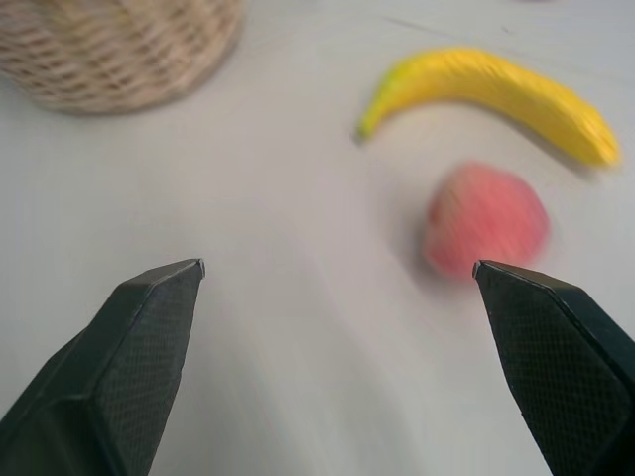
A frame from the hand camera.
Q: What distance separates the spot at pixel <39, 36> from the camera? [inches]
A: approx. 9.1 inches
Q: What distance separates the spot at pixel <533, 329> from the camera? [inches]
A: approx. 3.0 inches
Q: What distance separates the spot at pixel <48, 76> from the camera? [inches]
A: approx. 10.2 inches
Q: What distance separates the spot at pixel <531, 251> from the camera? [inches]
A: approx. 7.4 inches
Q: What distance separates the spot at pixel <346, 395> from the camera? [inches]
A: approx. 7.5 inches
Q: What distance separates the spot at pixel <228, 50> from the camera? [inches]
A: approx. 12.6 inches
